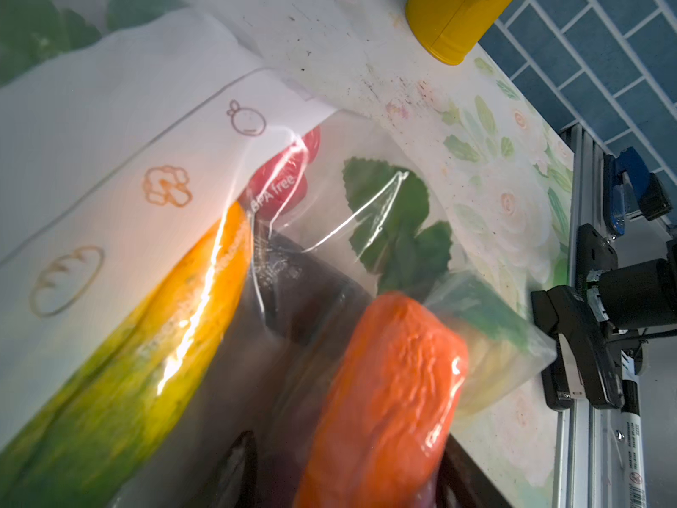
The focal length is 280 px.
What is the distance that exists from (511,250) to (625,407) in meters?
0.192

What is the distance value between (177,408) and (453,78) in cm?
40.4

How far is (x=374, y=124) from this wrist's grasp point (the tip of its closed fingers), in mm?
238

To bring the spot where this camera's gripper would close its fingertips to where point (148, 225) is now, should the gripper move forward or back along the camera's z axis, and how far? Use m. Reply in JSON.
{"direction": "back", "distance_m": 0.022}

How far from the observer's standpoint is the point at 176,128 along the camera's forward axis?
74 millimetres

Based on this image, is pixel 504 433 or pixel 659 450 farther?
pixel 659 450

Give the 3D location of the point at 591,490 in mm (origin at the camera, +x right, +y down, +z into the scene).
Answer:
(231, 200, 239)

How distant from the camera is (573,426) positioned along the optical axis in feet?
0.837

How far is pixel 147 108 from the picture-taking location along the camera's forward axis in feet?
0.245

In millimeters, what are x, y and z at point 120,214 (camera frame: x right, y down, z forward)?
(-50, -8, 67)

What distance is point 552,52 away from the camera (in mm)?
448

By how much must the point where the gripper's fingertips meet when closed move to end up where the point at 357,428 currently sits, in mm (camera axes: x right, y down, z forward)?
(5, -16, -19)

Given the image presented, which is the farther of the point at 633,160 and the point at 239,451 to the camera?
the point at 633,160

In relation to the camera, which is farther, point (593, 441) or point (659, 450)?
point (659, 450)

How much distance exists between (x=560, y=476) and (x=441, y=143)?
0.304 m

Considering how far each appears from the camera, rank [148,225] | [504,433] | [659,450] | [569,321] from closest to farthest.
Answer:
[148,225], [504,433], [569,321], [659,450]

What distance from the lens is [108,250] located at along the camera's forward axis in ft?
0.213

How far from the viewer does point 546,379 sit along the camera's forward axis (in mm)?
250

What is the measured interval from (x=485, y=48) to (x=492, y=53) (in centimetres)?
1.5

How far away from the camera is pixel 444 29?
1.060 ft

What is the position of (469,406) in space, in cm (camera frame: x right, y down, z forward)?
(9.7, 10.5, 20.0)

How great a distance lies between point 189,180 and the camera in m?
0.072

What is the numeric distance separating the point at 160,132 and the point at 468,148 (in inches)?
12.56

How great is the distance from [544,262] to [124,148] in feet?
1.239

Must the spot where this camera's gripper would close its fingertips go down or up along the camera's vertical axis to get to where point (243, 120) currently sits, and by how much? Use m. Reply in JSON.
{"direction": "up", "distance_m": 0.093}

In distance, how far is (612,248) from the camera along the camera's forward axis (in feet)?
1.302

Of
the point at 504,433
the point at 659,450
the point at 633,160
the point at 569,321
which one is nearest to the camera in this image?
the point at 504,433
